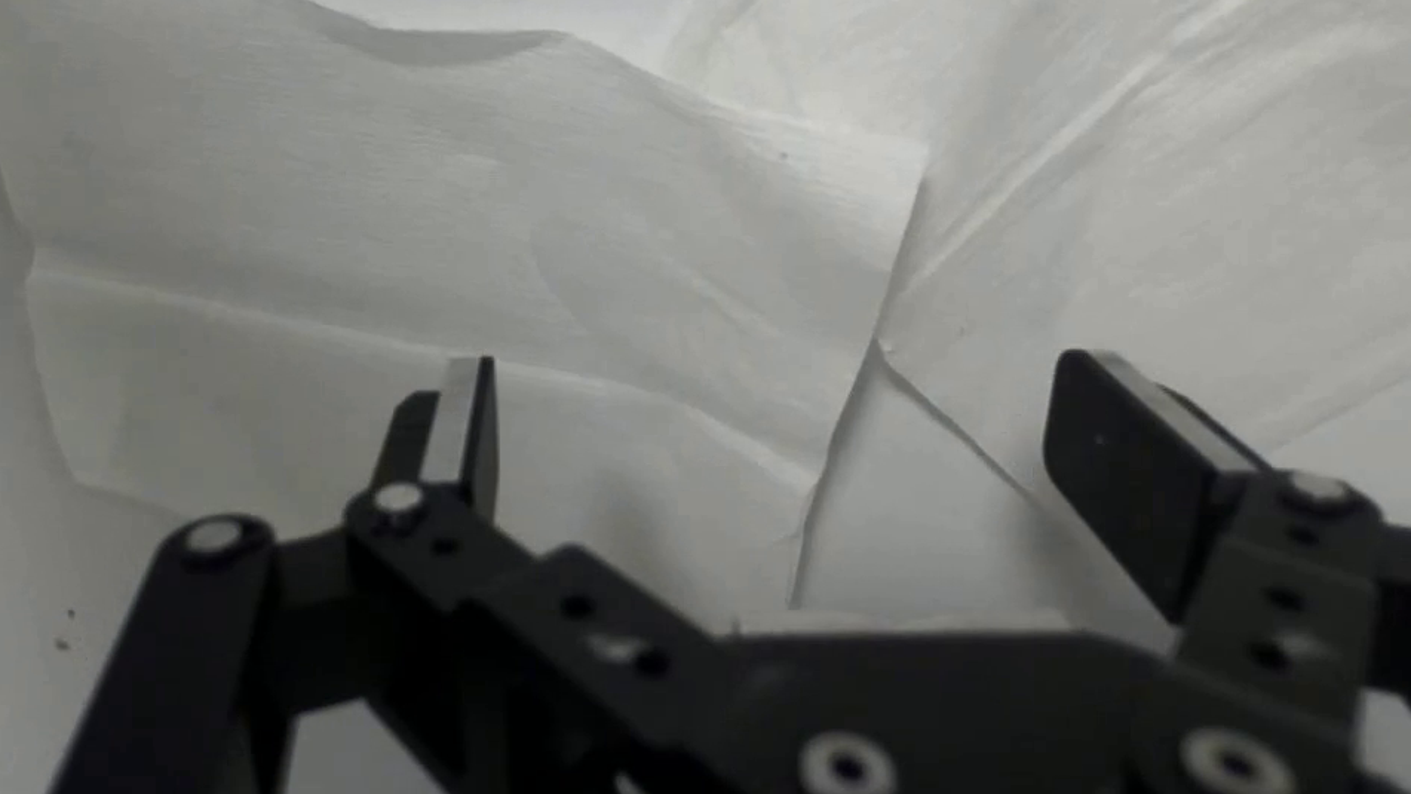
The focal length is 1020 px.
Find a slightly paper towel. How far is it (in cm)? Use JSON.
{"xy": [336, 201], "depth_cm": 22.4}
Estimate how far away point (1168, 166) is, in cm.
18.5
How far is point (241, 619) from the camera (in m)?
0.095
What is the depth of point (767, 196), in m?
0.202
